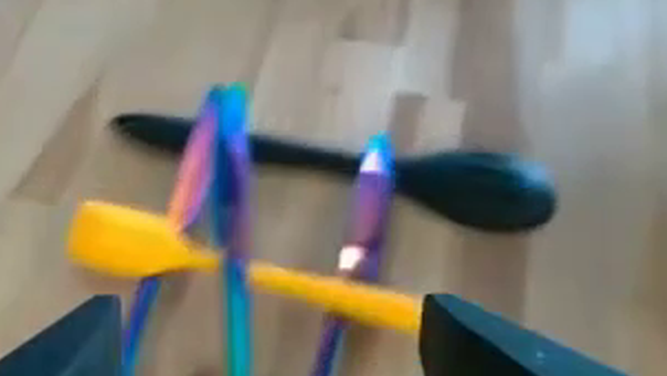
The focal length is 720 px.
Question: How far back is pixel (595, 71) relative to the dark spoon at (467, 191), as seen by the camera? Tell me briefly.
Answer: 7.3 cm more distance.

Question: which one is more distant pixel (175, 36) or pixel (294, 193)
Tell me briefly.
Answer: pixel (175, 36)

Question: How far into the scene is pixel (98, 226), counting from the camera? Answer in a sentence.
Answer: It's 37.4 cm away.

